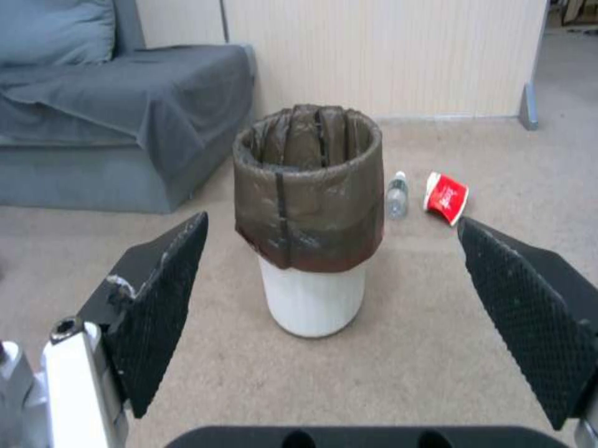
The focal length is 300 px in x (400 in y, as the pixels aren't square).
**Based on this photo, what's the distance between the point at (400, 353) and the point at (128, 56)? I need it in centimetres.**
143.3 centimetres

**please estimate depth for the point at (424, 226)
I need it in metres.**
0.767 metres

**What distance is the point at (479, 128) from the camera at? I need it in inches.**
48.7 inches

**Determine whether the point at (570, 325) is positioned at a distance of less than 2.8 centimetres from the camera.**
No

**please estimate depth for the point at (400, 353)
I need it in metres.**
0.506 metres

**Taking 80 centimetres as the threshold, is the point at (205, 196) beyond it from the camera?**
Yes

